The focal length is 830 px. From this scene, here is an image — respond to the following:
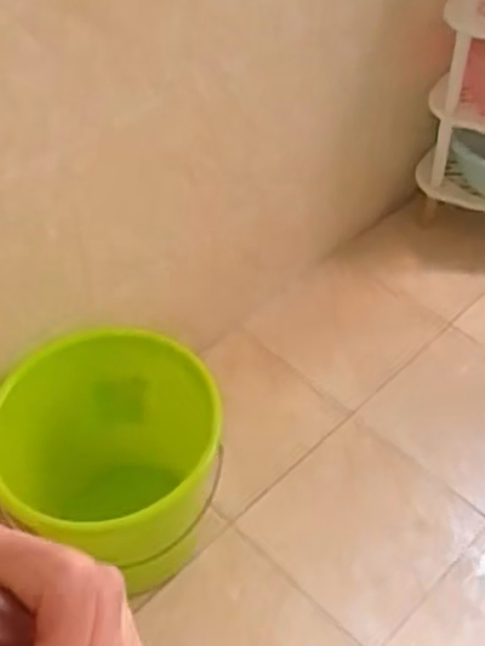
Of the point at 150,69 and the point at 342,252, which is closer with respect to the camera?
the point at 150,69

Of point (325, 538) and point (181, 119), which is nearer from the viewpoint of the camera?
point (181, 119)

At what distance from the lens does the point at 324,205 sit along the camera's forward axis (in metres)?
1.648

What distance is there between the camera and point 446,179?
1.743m

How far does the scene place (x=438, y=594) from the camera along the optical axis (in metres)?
1.283

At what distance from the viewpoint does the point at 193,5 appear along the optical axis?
1.114 meters

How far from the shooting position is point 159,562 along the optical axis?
113.6 cm

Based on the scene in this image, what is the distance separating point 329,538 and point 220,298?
0.447 m

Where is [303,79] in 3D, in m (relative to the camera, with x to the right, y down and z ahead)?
(0.098, -0.392, 1.306)

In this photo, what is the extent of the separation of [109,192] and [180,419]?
1.310 ft

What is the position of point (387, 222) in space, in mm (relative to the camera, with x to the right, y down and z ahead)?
(323, -225, 1821)

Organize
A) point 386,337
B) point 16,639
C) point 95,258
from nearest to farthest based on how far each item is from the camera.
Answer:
point 16,639 < point 95,258 < point 386,337

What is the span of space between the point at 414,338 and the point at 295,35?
2.217 ft

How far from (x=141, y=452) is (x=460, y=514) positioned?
540mm

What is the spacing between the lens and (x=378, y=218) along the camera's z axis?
183.2 centimetres

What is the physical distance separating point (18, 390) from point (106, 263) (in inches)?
9.14

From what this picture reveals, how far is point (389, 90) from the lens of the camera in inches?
62.99

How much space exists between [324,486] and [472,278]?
1.909 feet

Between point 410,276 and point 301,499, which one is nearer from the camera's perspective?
point 301,499

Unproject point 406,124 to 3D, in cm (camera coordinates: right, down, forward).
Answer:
(34.1, -41.3, 168.1)

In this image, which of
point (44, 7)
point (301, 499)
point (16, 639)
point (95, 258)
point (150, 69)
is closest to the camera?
point (16, 639)

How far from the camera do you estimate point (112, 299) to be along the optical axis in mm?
1316

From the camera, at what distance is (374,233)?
1.822 meters
